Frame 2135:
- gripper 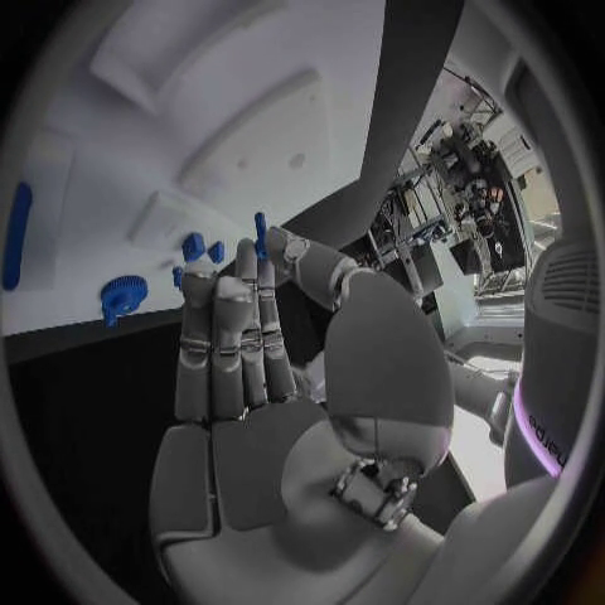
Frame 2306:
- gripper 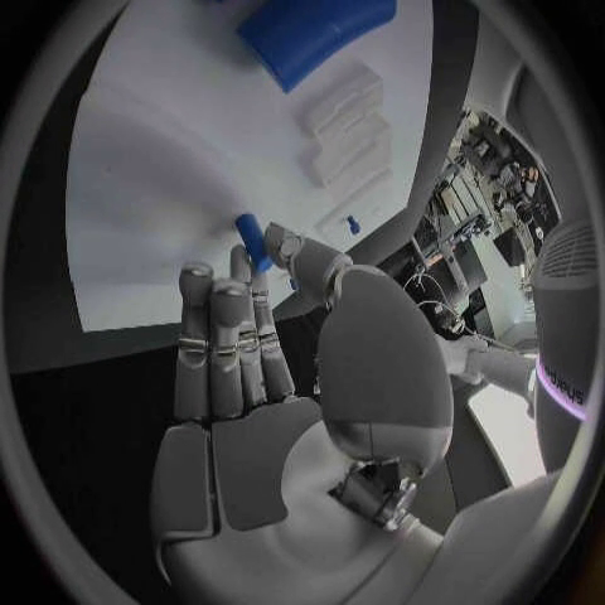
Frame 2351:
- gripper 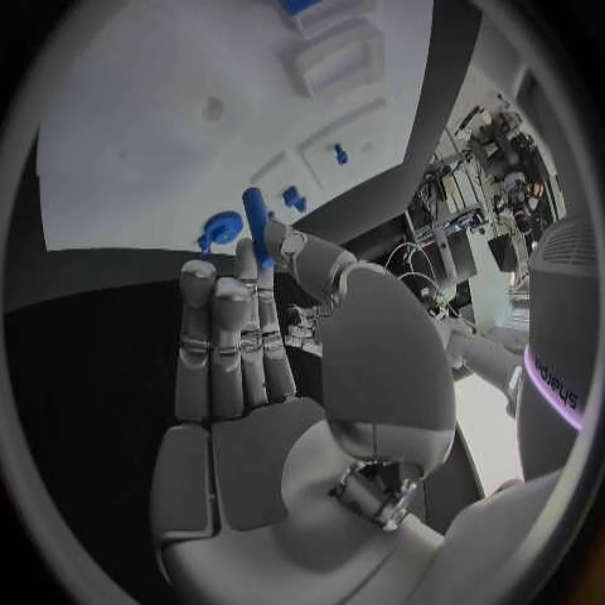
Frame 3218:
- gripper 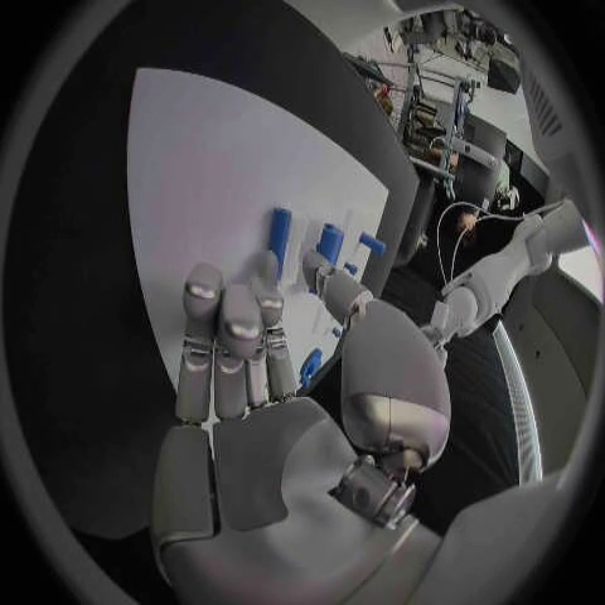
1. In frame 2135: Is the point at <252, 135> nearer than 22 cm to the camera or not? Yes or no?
Yes
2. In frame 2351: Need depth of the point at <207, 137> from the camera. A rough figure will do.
Around 11 cm
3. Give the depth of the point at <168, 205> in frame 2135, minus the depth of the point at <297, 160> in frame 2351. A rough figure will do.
-8 cm
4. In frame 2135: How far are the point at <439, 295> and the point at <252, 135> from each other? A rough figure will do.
Around 384 cm
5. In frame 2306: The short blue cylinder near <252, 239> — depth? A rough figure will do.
Around 12 cm
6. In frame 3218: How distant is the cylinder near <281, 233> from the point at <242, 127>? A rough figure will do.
Around 7 cm
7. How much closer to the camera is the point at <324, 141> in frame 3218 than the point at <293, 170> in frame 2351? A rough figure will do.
7 cm
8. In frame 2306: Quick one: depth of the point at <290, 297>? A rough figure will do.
Around 45 cm
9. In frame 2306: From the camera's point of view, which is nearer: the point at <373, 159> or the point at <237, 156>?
The point at <237, 156>
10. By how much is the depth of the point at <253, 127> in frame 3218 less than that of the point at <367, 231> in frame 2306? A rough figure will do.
21 cm
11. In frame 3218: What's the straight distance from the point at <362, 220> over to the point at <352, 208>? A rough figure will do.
Around 5 cm
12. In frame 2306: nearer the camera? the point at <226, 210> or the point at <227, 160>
The point at <227, 160>
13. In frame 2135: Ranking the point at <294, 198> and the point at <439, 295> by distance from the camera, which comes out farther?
The point at <439, 295>
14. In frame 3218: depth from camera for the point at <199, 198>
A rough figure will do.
Around 8 cm
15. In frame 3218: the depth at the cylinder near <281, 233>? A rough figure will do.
Around 13 cm
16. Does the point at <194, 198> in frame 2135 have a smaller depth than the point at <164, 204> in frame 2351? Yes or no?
Yes
